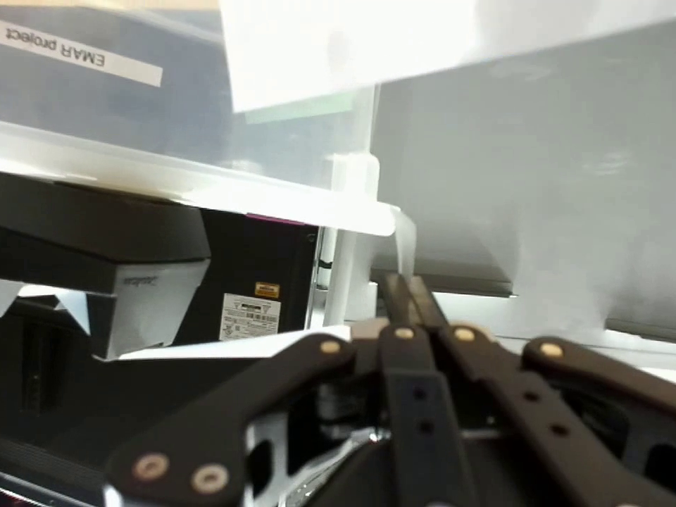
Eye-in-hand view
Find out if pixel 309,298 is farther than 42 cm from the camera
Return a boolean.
true
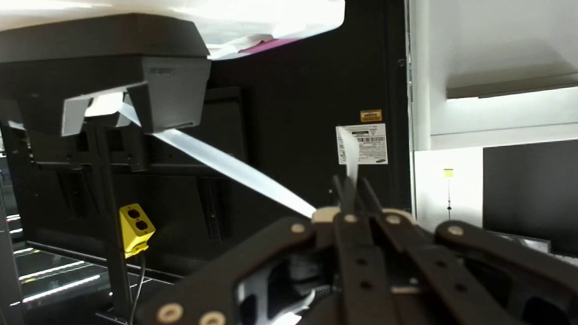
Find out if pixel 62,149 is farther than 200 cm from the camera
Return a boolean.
false
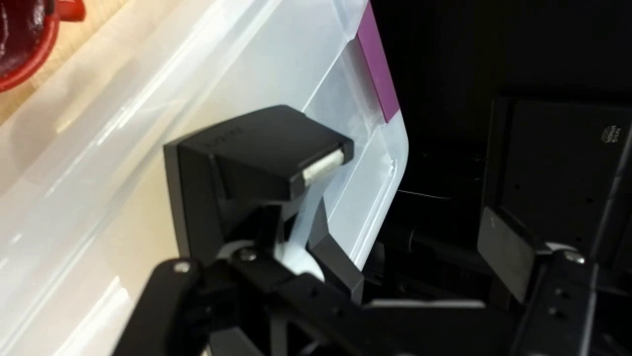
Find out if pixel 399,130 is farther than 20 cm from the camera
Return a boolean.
true
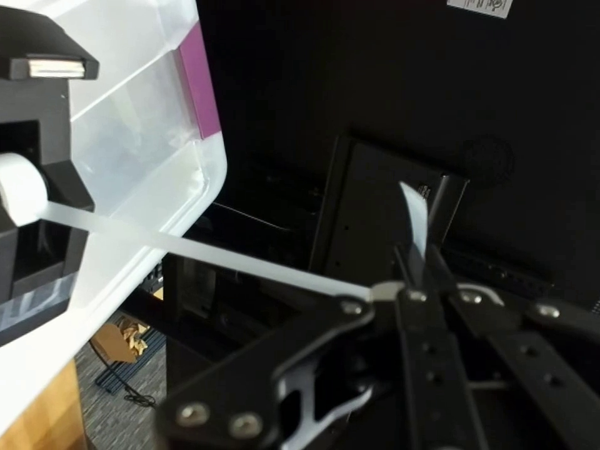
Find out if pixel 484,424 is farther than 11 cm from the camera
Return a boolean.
false
